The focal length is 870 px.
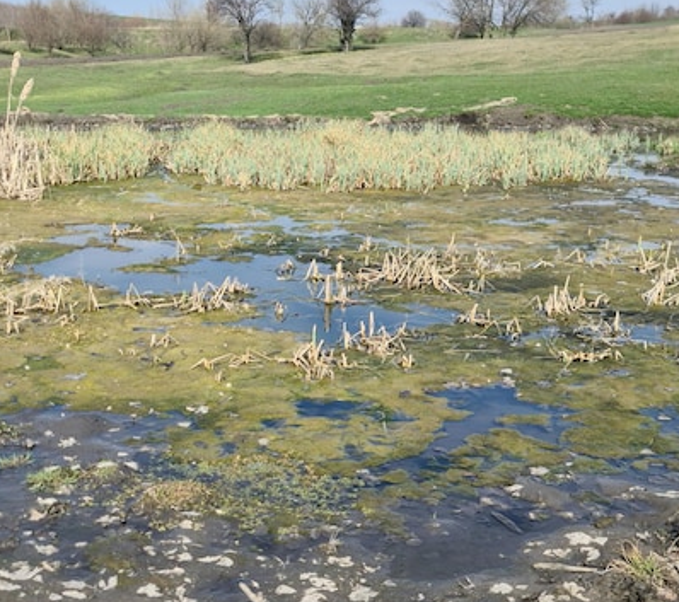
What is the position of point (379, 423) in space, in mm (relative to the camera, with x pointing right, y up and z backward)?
(322, -1002, -7264)

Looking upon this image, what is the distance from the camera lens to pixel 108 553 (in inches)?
205

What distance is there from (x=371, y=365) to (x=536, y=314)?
269 centimetres

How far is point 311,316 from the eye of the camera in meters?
10.3

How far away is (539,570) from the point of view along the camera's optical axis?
530cm

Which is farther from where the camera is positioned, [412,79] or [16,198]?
[412,79]

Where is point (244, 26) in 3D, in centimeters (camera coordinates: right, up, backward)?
(-831, 2422, -7509)

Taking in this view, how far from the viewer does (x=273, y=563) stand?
17.1 feet

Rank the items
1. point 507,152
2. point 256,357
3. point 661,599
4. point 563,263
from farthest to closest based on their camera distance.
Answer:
point 507,152
point 563,263
point 256,357
point 661,599

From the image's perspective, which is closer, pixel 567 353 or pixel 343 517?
pixel 343 517

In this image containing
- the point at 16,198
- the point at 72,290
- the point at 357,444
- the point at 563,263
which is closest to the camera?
the point at 357,444

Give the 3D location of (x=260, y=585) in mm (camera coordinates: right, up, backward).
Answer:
(-453, -1604, -4997)

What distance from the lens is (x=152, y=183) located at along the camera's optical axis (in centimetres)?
2055

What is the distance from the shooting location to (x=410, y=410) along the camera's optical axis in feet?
24.8

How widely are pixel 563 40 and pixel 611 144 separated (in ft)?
140

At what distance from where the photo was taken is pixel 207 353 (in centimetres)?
875

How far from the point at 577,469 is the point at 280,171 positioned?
14222 mm

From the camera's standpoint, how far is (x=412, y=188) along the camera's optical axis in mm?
19917

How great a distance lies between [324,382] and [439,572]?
10.0ft

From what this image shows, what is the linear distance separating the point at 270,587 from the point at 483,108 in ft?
104

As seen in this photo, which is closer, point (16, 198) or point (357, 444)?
point (357, 444)

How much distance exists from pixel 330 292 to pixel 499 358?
2526mm

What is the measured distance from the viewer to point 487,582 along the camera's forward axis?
518 centimetres
